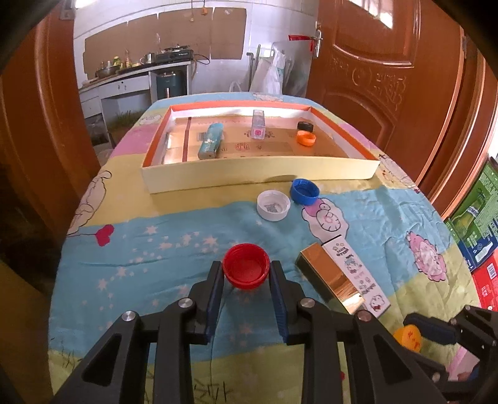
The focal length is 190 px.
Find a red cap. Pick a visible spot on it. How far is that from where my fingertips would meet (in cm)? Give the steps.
Where the fingertips would meet: pixel (246, 266), depth ≈ 13.1 cm
Red cap: pixel (246, 269), depth ≈ 12.4 cm
Forward = object depth - fingertip depth = 12.4 - 13.1 = -0.7 cm
Right of the fingertips ≈ 0.0 cm
Down from the fingertips ≈ 0.0 cm
Total distance = sqrt(forward^2 + right^2 + down^2) = sqrt((-0.7)^2 + 0.0^2 + 0.0^2) = 0.7 cm
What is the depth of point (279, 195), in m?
0.179
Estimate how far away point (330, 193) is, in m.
0.203
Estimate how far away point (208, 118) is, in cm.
32.3
